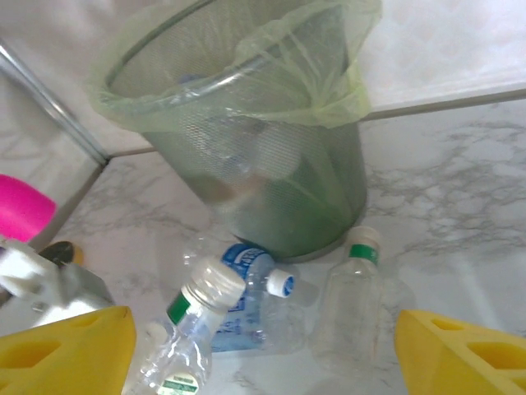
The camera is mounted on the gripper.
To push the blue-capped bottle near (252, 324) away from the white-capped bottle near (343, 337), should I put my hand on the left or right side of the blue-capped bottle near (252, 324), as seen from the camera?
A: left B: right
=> B
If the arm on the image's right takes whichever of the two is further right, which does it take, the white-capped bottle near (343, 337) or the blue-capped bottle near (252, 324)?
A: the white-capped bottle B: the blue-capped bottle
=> A
